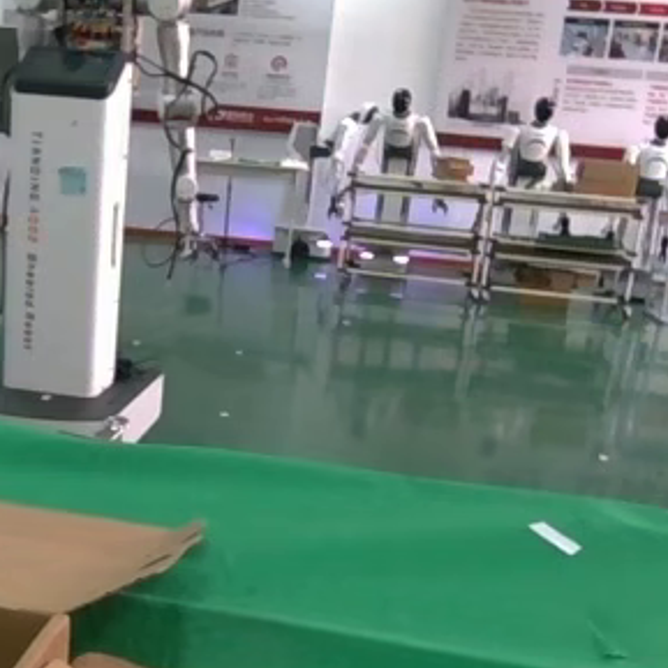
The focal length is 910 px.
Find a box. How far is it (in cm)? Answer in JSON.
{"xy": [602, 176], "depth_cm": 573.7}
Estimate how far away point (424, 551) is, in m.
0.629
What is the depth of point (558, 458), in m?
3.203
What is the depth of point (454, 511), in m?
0.697
